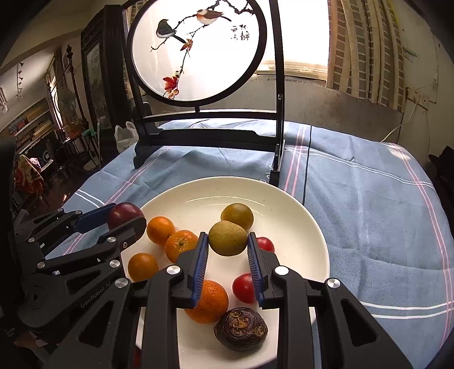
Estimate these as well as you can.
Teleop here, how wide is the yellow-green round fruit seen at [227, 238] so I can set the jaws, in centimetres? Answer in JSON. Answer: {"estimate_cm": 2.7}
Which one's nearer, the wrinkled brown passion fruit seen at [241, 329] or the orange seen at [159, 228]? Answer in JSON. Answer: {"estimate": "wrinkled brown passion fruit"}
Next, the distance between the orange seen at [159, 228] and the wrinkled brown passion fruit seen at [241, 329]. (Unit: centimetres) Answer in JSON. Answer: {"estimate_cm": 14.9}
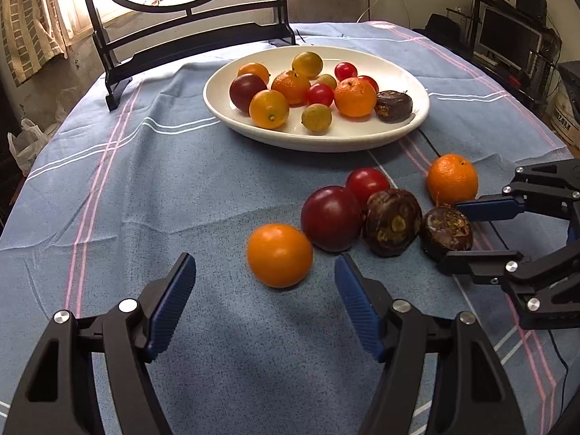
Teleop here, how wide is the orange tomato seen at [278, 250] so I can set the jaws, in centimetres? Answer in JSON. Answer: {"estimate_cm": 3.5}
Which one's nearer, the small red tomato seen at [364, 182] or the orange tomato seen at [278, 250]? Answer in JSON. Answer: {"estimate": "orange tomato"}
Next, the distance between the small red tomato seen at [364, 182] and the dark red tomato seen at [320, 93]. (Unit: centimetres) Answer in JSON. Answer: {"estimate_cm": 12.0}
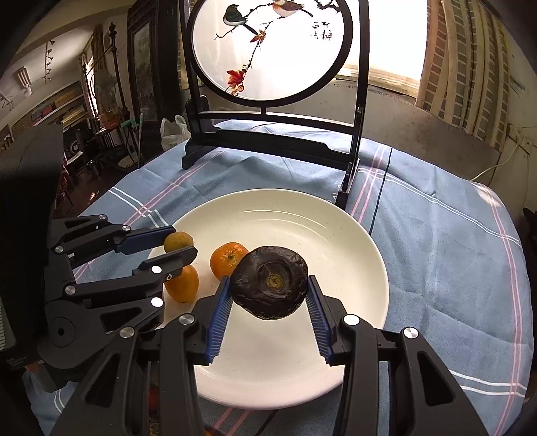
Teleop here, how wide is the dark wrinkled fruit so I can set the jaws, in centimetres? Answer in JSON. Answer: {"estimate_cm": 4.2}
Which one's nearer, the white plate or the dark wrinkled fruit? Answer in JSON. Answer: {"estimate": "dark wrinkled fruit"}
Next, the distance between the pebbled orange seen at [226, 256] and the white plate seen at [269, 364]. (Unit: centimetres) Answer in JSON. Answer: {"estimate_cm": 11.0}
